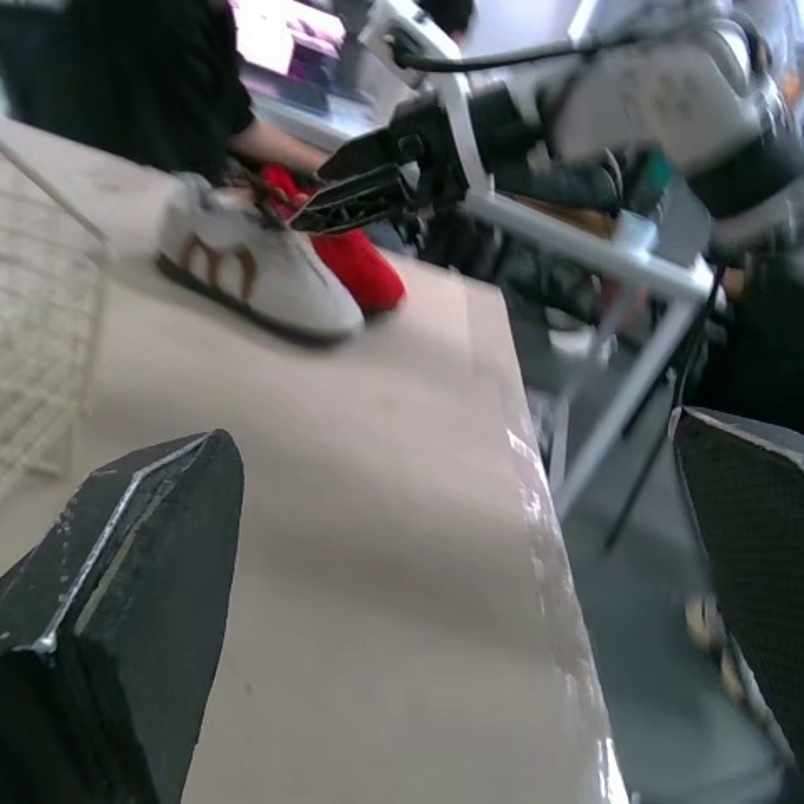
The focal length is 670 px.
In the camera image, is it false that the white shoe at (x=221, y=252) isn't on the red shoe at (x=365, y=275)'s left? yes
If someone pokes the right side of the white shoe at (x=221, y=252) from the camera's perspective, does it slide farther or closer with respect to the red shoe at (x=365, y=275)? farther
